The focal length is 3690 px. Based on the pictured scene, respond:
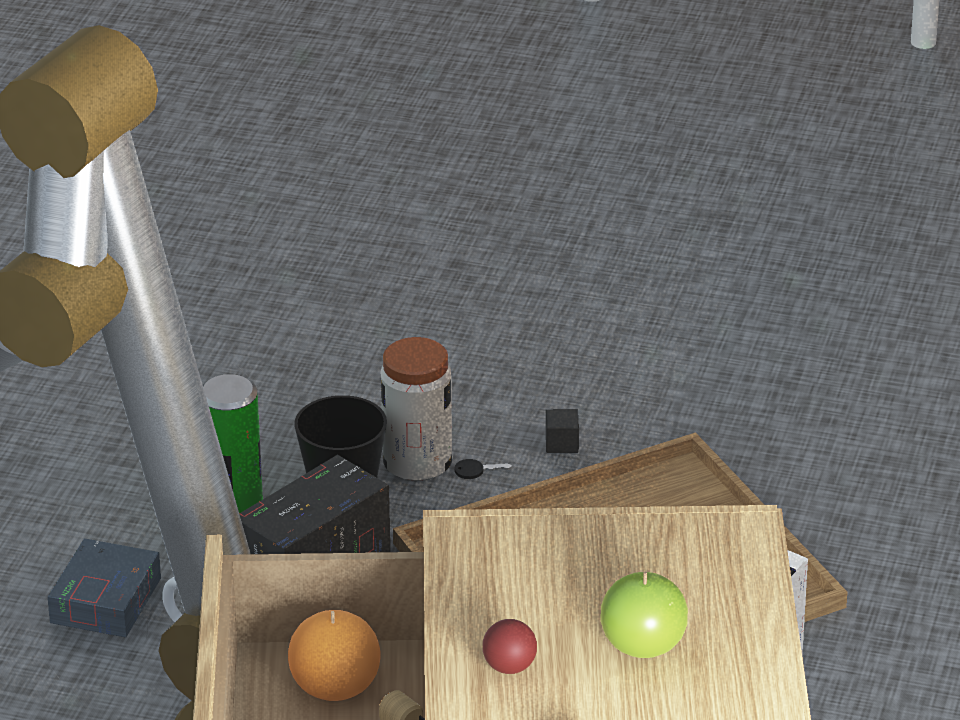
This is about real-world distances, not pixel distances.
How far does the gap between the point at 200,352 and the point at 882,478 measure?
68.0cm

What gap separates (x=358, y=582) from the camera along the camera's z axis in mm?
2838

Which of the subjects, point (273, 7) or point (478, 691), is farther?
point (273, 7)

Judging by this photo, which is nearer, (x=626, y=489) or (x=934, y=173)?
(x=626, y=489)

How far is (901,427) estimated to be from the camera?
3496 millimetres

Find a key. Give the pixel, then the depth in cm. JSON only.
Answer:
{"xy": [476, 468], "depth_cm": 344.1}

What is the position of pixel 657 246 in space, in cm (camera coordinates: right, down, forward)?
(18.1, -11.5, 375.3)

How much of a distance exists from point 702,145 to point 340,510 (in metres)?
0.824

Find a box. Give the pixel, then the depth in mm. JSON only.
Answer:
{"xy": [104, 587], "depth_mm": 3255}

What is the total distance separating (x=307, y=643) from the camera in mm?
2780

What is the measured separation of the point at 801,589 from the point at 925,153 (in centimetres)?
93.7

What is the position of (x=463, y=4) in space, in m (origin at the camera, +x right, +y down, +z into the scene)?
(-0.019, -0.401, 4.160)

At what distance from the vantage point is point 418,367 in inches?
132.42

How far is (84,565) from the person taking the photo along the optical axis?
10.762ft

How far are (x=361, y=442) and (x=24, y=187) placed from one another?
2.032ft

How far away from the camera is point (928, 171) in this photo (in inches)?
152.22

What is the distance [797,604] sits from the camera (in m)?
3.080

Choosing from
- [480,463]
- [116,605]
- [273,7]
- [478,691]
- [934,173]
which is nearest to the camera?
[478,691]

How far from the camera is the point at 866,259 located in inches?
146.89
